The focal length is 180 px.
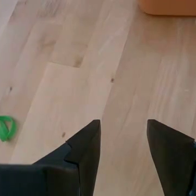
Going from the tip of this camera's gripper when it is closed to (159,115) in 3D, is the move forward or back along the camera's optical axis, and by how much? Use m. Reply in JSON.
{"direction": "forward", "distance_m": 0.075}

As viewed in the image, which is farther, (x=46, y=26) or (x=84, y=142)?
(x=46, y=26)

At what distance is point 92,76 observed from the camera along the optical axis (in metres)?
0.215

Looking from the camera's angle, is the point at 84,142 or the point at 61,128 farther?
the point at 61,128

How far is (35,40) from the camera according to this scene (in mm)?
253

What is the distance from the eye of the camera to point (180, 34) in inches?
7.87

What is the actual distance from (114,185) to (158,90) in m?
0.110

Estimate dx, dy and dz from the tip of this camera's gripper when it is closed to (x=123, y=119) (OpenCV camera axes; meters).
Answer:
(0.012, 0.003, 0.083)

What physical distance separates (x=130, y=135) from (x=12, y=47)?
20.7 cm

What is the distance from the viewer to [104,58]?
21.7cm

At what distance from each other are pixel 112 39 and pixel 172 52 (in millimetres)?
73

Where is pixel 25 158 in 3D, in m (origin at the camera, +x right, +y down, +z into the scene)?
(-0.085, 0.071, 0.211)

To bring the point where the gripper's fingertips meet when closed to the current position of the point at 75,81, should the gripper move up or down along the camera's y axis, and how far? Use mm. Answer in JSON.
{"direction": "up", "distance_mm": 41}

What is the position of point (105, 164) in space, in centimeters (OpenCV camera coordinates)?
(0.8, 7.0, 18.5)

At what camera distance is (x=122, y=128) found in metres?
0.190

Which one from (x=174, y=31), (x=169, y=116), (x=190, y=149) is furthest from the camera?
(x=174, y=31)

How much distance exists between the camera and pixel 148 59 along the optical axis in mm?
202

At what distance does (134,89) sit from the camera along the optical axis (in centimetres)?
19.8

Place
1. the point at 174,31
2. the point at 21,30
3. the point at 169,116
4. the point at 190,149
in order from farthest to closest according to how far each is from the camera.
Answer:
the point at 21,30, the point at 174,31, the point at 169,116, the point at 190,149

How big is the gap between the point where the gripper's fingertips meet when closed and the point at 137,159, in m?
0.085

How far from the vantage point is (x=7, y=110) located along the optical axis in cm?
23.4

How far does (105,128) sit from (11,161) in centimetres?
12.2

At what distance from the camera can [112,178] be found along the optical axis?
179mm

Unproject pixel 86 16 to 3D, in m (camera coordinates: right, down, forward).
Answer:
(-0.015, -0.111, 0.241)

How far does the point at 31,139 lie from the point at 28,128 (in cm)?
1.4

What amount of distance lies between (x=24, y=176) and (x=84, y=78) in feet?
0.611

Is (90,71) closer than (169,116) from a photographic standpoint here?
No
